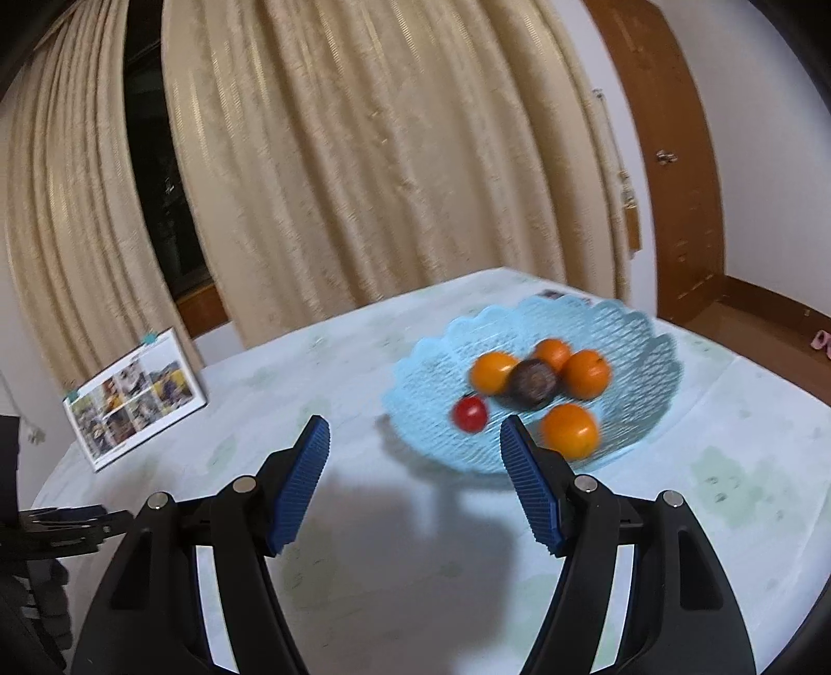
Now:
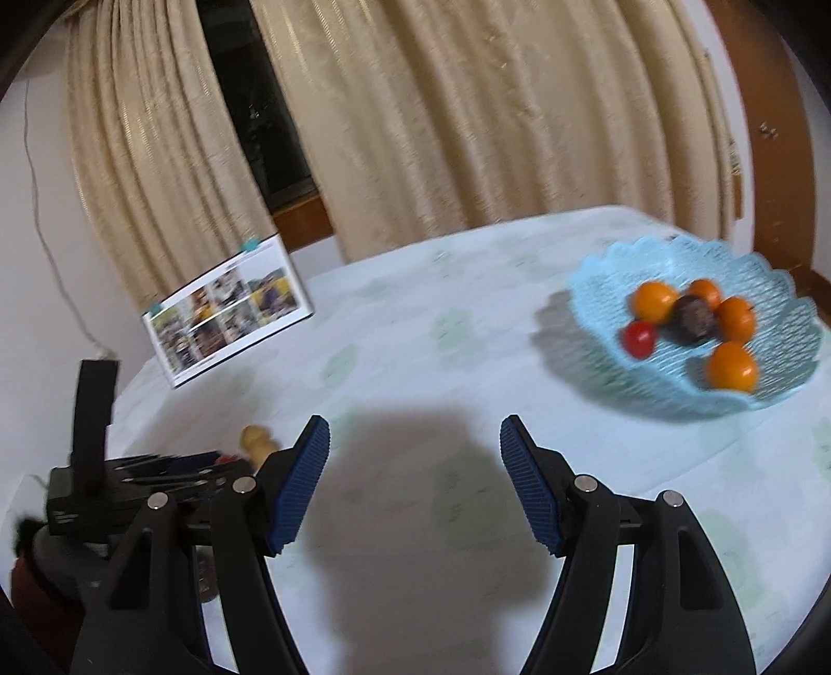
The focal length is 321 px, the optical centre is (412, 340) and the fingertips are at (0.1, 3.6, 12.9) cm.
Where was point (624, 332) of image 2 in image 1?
[455, 408]
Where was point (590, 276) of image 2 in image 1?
[425, 358]
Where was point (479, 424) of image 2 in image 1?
[328, 499]
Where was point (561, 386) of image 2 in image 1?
[396, 465]
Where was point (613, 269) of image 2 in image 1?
[453, 346]
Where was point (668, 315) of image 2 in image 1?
[506, 384]
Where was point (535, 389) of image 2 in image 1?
[375, 469]
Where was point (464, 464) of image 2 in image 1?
[307, 537]
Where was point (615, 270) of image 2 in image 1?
[455, 346]
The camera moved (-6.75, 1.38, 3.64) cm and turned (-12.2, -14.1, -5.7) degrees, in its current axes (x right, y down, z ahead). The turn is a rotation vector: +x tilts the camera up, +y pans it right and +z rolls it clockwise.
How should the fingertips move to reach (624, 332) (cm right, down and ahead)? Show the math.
Match in image 1: (455, 408)
Lens distortion: too large to triangulate
Estimated depth ≈ 20.2 cm
Right of the camera ≈ 15.9 cm
Down from the camera ≈ -0.6 cm
Offset = (right, down, depth) − fingertips = (15.9, -0.6, 20.2) − (0.1, 3.6, 12.9) = (15.8, -4.2, 7.3) cm
Between the fingers? no
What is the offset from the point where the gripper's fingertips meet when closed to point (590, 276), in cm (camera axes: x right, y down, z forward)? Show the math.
Match in image 1: (425, 358)
Lens distortion: too large to triangulate
Estimated depth ≈ 23.0 cm
Right of the camera ≈ 14.7 cm
Down from the camera ≈ -5.3 cm
Offset = (right, down, depth) − fingertips = (14.7, -5.3, 23.0) − (0.1, 3.6, 12.9) = (14.6, -8.9, 10.1) cm
Between the fingers? no
